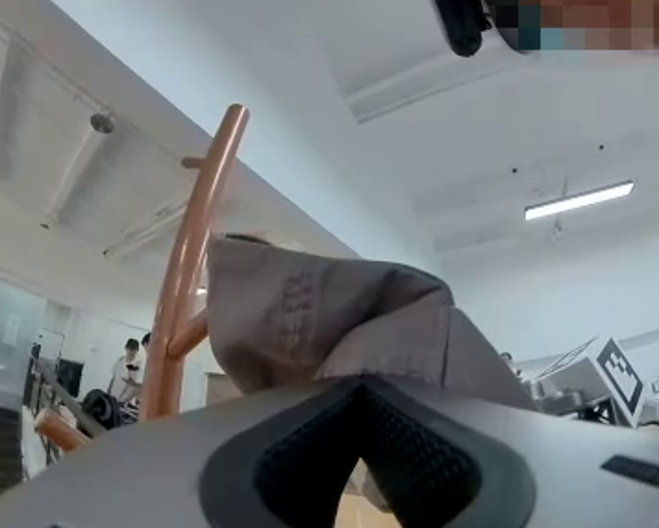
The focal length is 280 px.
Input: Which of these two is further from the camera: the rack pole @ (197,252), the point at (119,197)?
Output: the point at (119,197)
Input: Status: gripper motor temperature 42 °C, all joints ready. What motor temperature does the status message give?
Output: The status message gives a gripper motor temperature of 42 °C.
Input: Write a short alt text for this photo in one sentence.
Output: A low view from a gripper shows a piece of cloth beside a copper-coloured pole in a white-ceilinged room.
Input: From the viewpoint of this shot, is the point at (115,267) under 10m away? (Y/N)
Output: Y
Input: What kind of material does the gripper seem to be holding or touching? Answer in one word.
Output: Fabric
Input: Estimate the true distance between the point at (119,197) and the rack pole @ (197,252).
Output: approximately 4.46m
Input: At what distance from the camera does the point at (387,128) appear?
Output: approximately 2.31m
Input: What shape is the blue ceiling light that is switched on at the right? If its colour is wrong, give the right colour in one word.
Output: White
